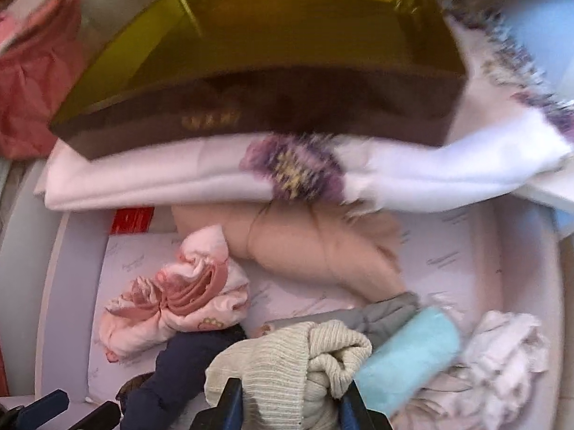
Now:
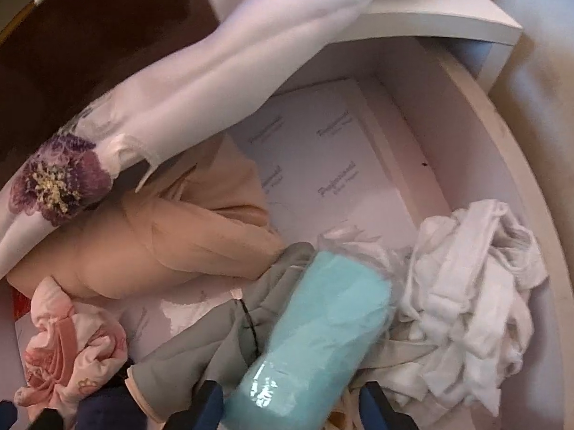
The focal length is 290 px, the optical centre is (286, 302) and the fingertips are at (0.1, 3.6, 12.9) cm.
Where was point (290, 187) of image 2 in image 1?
[412, 250]
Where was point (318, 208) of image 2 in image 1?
[423, 272]
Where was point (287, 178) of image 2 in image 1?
[412, 241]
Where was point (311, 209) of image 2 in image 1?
[419, 271]
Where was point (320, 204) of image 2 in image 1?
[426, 270]
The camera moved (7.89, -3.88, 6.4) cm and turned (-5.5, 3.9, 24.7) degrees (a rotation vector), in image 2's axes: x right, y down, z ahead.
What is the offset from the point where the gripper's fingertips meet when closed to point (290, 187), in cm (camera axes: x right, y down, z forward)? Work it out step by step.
Match in image 1: (412, 250)
Lens distortion: too large to triangulate
Estimated depth ≈ 27.2 cm
Right of the camera ≈ 0.4 cm
Down from the camera ≈ -11.4 cm
Offset = (right, down, depth) - fingertips = (0.4, -11.4, 27.2) - (0.1, 3.6, 12.9) = (0.3, -15.0, 14.3) cm
Between the fingers? no
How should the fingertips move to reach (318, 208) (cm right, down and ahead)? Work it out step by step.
Match in image 1: (423, 272)
Lens distortion: too large to triangulate
Estimated depth ≈ 26.8 cm
Right of the camera ≈ 3.0 cm
Down from the camera ≈ -9.0 cm
Offset = (right, down, depth) - fingertips = (3.0, -9.0, 26.8) - (0.1, 3.6, 12.9) = (2.9, -12.6, 13.9) cm
Between the fingers? no
